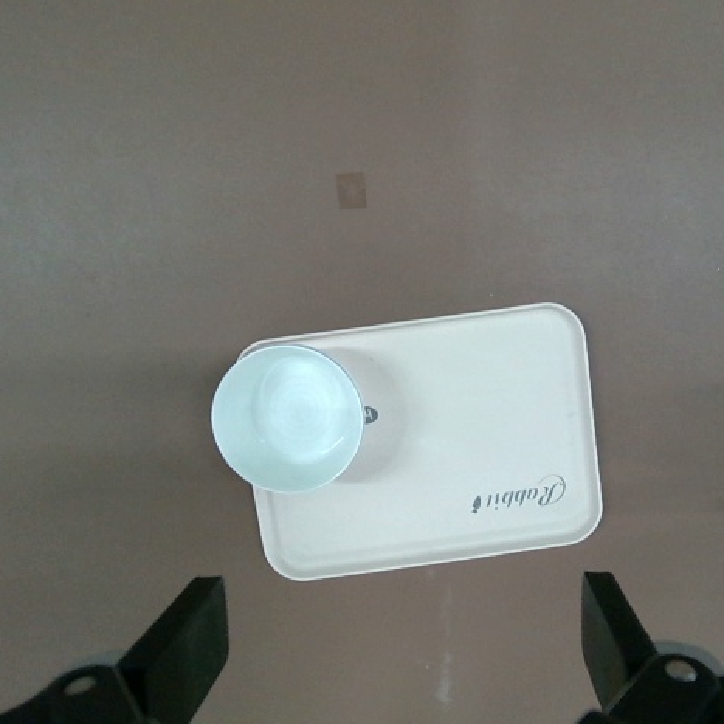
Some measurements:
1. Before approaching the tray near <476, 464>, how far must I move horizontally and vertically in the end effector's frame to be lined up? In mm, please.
38 millimeters to the right, then 64 millimeters down
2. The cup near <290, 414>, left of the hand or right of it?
Left
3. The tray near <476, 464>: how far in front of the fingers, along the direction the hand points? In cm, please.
36.8 centimeters
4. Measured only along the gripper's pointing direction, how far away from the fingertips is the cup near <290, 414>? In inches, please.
13.7 inches
